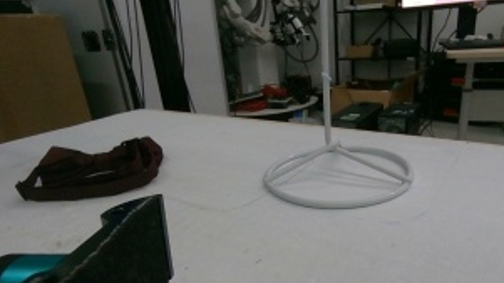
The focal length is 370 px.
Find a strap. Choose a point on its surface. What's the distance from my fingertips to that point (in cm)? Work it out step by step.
Where the fingertips would meet: pixel (332, 215), depth ≈ 11.2 cm
Strap: pixel (74, 174), depth ≈ 35.4 cm
Forward = object depth - fingertip depth = 35.4 - 11.2 = 24.2 cm
Right of the fingertips ≈ -23.3 cm
Down from the fingertips ≈ -2.5 cm
Total distance = √(forward² + right² + down²) = √(24.2² + (-23.3)² + (-2.5)²) = 33.7 cm
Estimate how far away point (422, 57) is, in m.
2.942
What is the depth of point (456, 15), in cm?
278.0
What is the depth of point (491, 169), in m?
0.329
